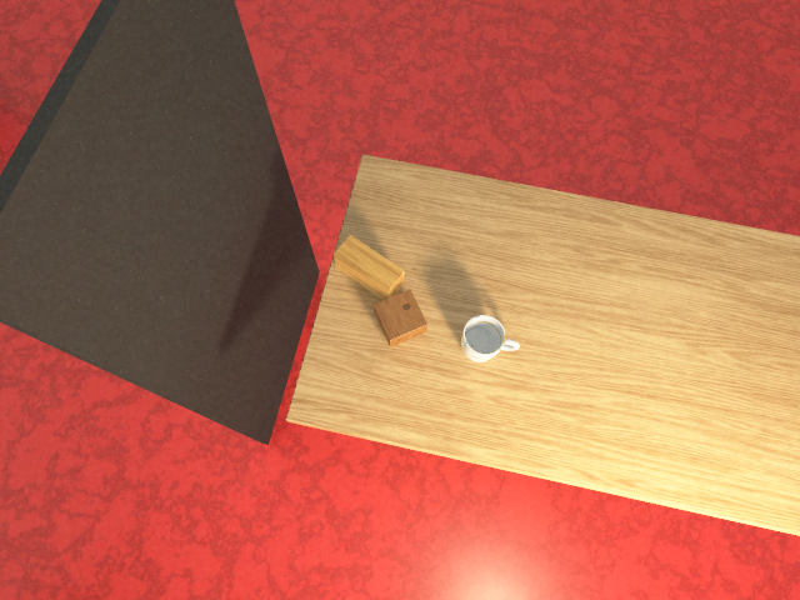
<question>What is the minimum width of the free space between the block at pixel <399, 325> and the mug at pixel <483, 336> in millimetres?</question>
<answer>Around 63 millimeters</answer>
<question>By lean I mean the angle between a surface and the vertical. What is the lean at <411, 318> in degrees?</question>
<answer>Around 90°</answer>
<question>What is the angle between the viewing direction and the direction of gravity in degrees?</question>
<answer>Around 21°</answer>
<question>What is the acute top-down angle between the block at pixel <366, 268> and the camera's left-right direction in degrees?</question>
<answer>Around 36°</answer>
